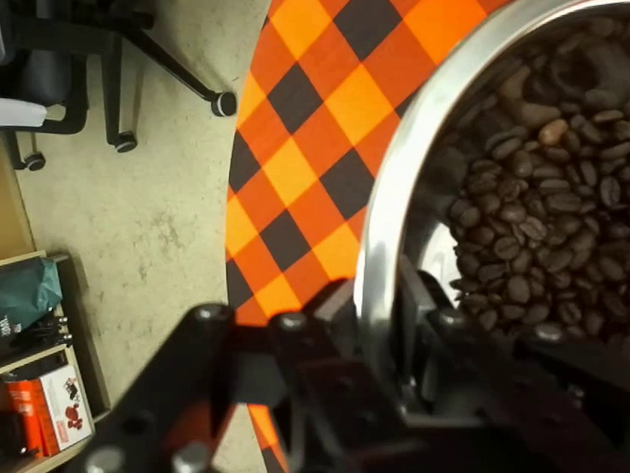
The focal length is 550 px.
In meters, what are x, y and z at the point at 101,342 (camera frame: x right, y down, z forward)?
(-0.839, 0.415, 2.122)

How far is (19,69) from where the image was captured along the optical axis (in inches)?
43.86

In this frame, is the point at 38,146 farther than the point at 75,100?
Yes

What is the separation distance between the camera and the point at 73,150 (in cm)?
193.0

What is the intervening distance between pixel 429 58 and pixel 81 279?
202.0 centimetres

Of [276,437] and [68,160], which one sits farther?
[68,160]

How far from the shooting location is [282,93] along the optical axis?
1.416ft

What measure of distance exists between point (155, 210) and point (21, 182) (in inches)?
35.00

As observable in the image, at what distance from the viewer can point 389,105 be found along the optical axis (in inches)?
15.16

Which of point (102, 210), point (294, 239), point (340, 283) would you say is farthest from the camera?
point (102, 210)

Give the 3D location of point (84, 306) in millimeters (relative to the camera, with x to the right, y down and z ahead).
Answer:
(-913, 278, 2136)

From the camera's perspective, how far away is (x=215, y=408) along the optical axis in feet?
0.32

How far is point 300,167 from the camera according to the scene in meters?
0.44

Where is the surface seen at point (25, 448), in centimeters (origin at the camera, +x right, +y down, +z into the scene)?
(-114.9, 84.3, 213.3)

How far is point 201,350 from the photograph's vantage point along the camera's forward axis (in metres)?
0.11

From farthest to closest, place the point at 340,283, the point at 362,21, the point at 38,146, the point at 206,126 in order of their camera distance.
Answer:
the point at 38,146, the point at 206,126, the point at 362,21, the point at 340,283

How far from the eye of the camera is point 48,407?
206.0 centimetres

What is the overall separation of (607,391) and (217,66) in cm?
139.4

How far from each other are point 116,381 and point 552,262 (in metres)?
2.17

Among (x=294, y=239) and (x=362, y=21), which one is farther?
(x=294, y=239)

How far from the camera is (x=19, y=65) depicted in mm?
1110

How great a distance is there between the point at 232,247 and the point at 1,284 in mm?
1874

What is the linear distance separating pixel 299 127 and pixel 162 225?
1.35 meters
